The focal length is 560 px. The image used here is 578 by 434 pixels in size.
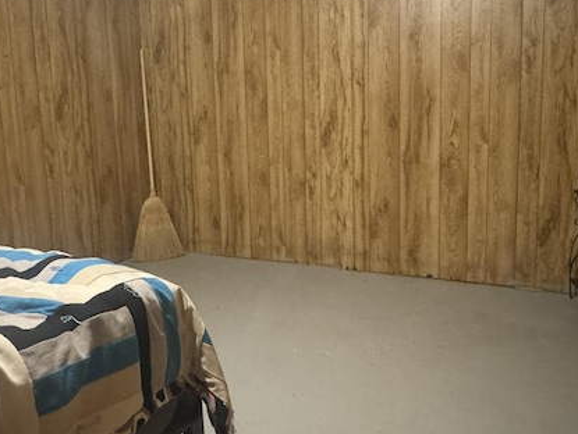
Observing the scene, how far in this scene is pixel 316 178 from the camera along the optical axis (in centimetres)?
354

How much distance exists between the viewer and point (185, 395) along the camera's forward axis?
1382 mm

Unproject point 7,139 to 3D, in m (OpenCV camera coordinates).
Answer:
(-1.52, -0.42, 3.03)

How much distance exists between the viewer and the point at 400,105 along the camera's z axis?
3.21 meters

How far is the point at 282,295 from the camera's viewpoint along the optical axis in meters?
3.14

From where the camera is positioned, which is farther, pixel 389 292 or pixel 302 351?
pixel 389 292

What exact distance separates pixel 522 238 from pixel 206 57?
2263mm

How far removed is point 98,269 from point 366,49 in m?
2.35

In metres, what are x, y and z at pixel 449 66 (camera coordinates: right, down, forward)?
(0.89, -0.84, 3.06)

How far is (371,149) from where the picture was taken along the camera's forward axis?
11.0 ft

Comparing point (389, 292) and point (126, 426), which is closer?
point (126, 426)

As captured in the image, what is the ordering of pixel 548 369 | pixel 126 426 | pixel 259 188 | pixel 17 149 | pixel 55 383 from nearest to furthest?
pixel 55 383 → pixel 126 426 → pixel 548 369 → pixel 17 149 → pixel 259 188

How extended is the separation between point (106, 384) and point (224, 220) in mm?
2805

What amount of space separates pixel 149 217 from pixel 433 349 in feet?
6.98

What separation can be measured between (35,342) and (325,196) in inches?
104

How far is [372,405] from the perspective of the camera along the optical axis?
203 centimetres

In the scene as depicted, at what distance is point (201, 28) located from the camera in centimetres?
366

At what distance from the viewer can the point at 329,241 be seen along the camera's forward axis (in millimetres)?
3592

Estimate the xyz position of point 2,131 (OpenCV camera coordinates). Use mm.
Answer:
(-1535, -460, 2993)

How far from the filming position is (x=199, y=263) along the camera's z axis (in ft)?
12.4

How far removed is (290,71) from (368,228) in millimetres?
1093

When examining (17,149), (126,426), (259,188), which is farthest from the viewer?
(259,188)
